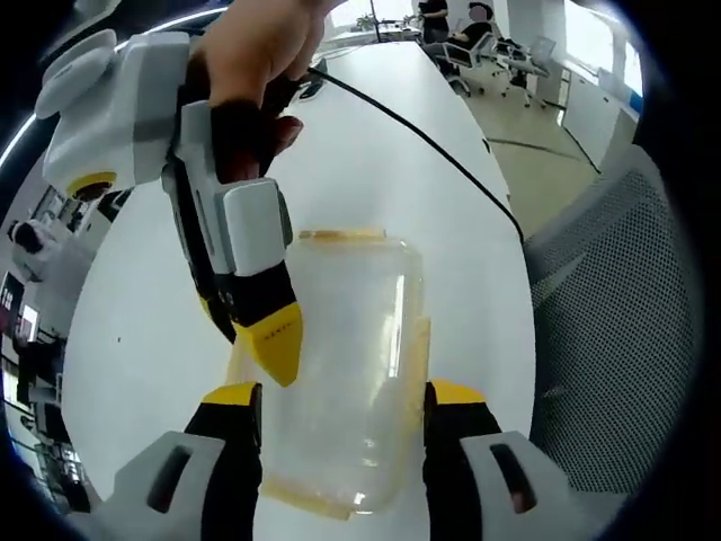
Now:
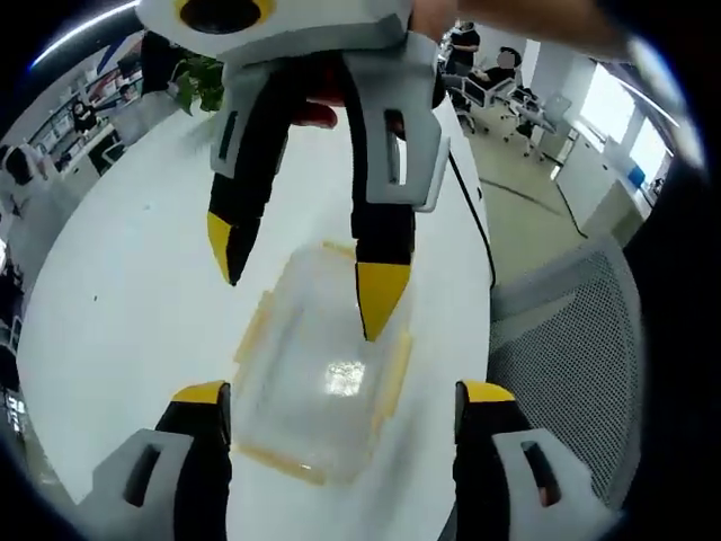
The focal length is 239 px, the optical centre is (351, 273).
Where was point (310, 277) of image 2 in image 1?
[309, 275]
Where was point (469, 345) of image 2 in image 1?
[503, 318]
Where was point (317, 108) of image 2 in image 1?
moved
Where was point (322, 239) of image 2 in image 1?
[317, 231]
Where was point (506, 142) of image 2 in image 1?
[504, 97]
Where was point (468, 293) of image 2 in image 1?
[491, 256]
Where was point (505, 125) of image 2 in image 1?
[498, 81]
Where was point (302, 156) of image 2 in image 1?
[287, 153]
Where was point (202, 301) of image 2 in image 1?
[208, 322]
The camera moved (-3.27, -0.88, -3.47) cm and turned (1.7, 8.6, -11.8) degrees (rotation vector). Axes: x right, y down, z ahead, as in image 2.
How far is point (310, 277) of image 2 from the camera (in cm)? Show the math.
In image 1: (309, 275)
Lens distortion: small
Without the rotation = (309, 275) rotated by (-1.7, -8.6, 11.8) degrees = (271, 270)
Shift in x = 271 - 310 = -39 px
Pixels from centre = 271 - 351 = -80 px
Depth = (focal length * move right - pixels from centre * move ahead) / shift = (239 * (-3.27) - (-80) * (-3.47)) / (-39) = (-781.53 - 277.6) / (-39) = -1059.13 / (-39) = 27.2 cm
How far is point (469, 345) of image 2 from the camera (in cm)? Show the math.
In image 1: (503, 318)
Lens distortion: too large to triangulate
Depth by eye ~ 23.2 cm
